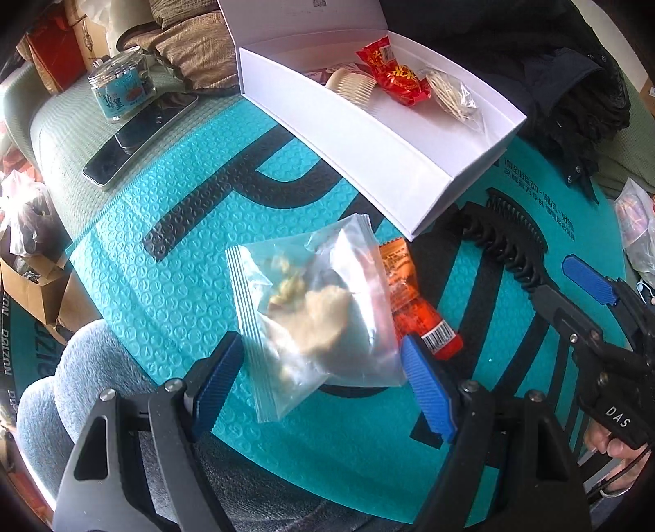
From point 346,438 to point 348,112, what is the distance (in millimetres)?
180

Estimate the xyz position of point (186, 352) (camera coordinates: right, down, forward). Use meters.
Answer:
(-0.071, 0.046, 0.112)

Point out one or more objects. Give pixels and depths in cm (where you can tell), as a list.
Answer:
- clear jar (123,82)
- open white box (393,160): 12.9 cm
- orange-red snack packet (414,303): 13.0 cm
- phone (139,135): 18.0 cm
- black hair clip (504,246): 15.2 cm
- blue-grey clothed knee (82,368)

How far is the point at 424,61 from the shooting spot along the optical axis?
9.04 inches

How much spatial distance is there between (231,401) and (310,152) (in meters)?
0.176

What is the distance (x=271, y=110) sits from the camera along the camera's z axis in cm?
19.2

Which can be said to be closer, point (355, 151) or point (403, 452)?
point (403, 452)

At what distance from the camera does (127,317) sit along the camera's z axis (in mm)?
110

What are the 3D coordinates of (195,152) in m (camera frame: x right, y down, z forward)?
(-0.104, -0.090, 0.171)

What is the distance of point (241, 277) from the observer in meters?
0.131

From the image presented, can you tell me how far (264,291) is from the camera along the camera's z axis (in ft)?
0.411

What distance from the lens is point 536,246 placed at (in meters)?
0.174

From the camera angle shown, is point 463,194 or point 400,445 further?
point 463,194

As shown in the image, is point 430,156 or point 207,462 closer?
point 207,462

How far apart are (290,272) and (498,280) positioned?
0.153m

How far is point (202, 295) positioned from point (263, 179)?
3.54 inches

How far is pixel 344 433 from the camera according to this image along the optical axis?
106mm

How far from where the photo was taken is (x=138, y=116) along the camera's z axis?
192 mm
